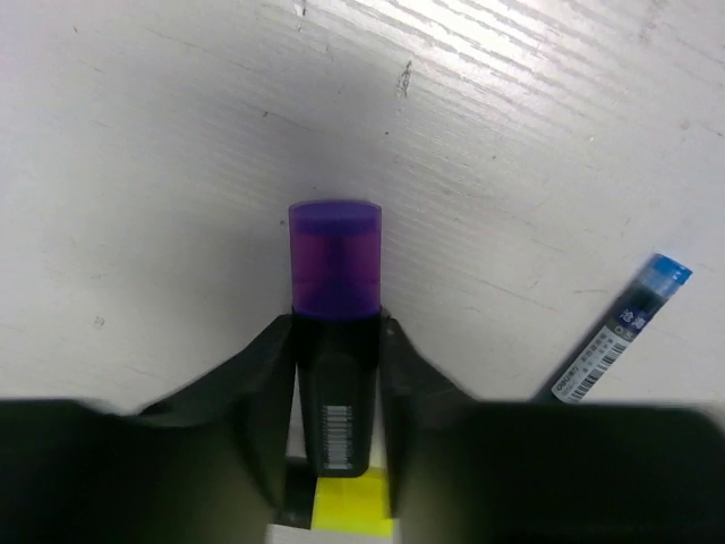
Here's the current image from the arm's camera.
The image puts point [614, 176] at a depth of 12.8 cm.
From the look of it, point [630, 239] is 13.7 cm from the camera.
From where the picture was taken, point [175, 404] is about 7.8 cm away.
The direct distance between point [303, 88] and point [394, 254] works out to 5.5 cm.
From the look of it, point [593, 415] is 3.3 cm from the camera.
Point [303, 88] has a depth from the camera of 12.0 cm.
